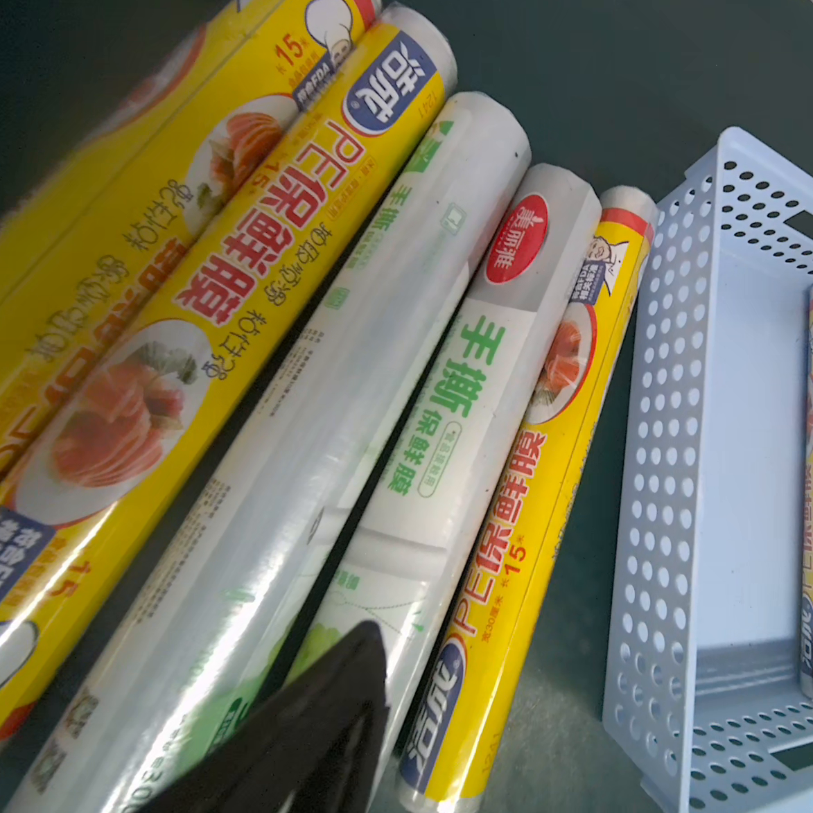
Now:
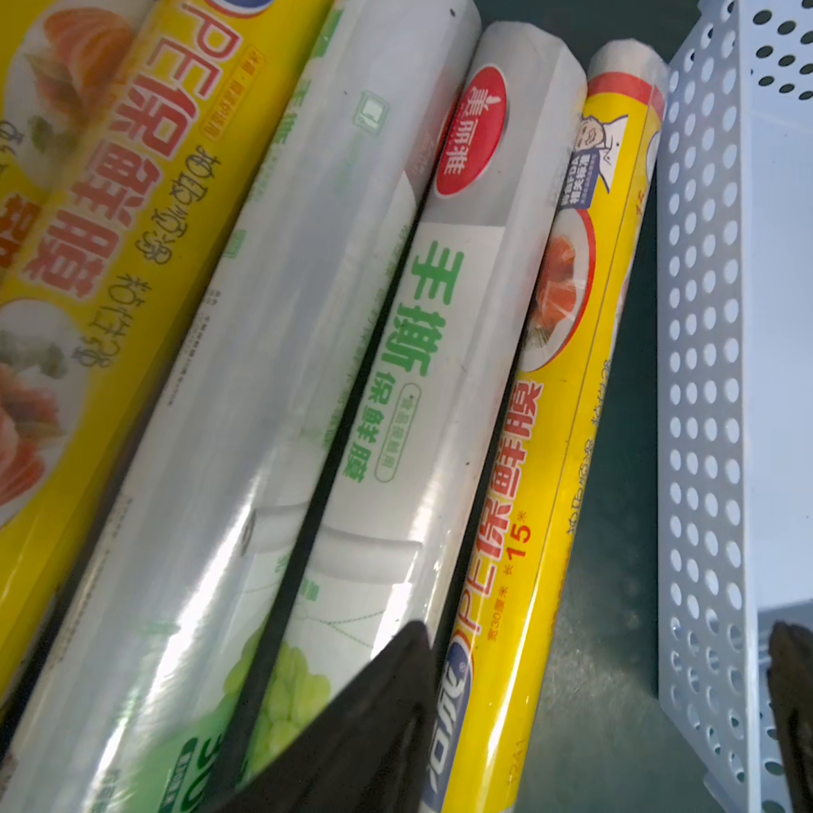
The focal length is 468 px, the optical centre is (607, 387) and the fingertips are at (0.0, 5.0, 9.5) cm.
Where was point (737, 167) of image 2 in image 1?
[706, 294]
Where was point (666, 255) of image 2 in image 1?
[642, 345]
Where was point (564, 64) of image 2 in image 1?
[589, 200]
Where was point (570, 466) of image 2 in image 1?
[561, 503]
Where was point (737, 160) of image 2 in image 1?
[706, 289]
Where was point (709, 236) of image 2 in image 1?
[680, 338]
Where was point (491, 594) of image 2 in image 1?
[487, 602]
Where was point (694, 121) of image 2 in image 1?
[675, 252]
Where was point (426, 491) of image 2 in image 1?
[455, 508]
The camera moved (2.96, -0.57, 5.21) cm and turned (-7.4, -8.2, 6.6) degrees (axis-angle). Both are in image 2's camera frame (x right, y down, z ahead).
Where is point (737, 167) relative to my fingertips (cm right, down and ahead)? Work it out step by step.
Same point in image 1: (706, 294)
Lens distortion: small, but non-square pixels can throw off triangulation
Depth by eye ≈ 17.9 cm
Right of the camera ≈ 5.0 cm
Down from the camera ≈ -7.9 cm
Offset = (right, down, depth) - fingertips = (5.0, -7.9, 17.9) - (0.0, 5.0, 9.5) = (5.0, -12.9, 8.4) cm
Between the fingers? no
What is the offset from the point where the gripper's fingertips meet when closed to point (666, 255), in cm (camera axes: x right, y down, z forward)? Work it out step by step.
Same point in image 1: (642, 345)
Lens distortion: small
Corrected for the turn = (642, 345) rotated by (7.4, 8.2, -6.6) degrees = (703, 274)
Disparity in x = 703 - 666 = 37 px
Pixels from centre = 703 - 607 = 96 px
Depth = (focal length · move right - pixels from centre · move ahead) / disparity = (468 · 2.96 - 96 · 5.21) / 37 = (1385.28 - 500.16) / 37 = 885.12 / 37 = 23.9 cm
Right of the camera ≈ 3.1 cm
Down from the camera ≈ -6.3 cm
Offset = (right, down, depth) - fingertips = (3.1, -6.3, 23.9) - (0.0, 5.0, 9.5) = (3.1, -11.3, 14.4) cm
Between the fingers? no
